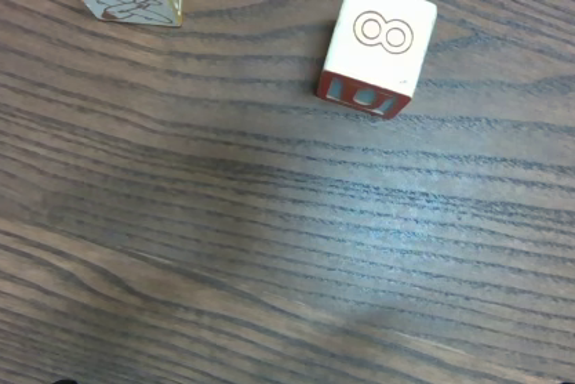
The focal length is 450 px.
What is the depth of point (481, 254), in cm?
17.5
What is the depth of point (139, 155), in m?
0.167
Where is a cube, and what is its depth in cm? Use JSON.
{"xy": [379, 43], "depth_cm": 13.9}
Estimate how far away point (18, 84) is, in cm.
16.4
